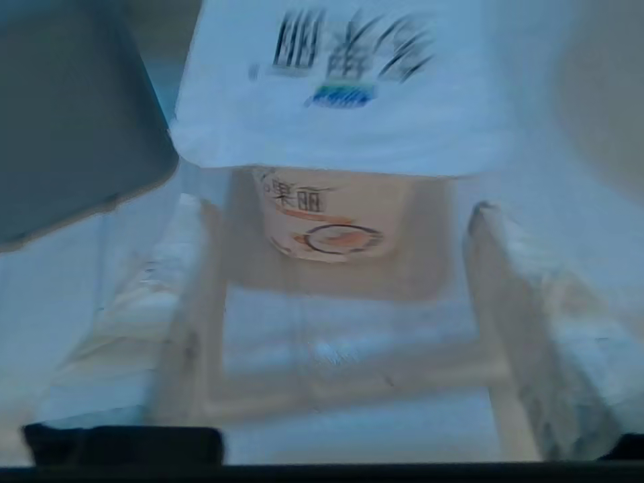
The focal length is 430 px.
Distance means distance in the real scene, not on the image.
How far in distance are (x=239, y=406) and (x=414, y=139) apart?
0.087m

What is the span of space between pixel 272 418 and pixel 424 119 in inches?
3.49

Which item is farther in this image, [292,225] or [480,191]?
[480,191]

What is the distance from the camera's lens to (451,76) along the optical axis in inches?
3.79

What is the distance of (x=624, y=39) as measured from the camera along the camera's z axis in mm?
174

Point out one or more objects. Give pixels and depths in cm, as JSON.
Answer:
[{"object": "white printed packet", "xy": [342, 88], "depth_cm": 9.3}, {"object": "dark container", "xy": [5, 114], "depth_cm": 10.8}, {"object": "small cup", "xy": [327, 214], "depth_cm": 11.0}]

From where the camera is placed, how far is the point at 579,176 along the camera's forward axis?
0.495ft

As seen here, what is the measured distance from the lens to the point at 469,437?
0.390 ft

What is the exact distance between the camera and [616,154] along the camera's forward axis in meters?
0.154

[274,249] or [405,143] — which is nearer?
[405,143]

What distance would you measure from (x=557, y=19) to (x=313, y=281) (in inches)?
5.89

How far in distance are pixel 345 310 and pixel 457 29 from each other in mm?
81

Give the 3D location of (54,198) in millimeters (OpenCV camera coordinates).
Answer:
(-88, -14, 140)

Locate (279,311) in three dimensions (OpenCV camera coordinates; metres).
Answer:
(-0.013, 0.022, 0.135)

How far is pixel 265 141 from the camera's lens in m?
0.089

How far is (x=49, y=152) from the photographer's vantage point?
0.124 meters

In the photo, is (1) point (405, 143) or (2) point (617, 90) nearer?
(1) point (405, 143)

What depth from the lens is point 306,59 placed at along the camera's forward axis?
9.5cm
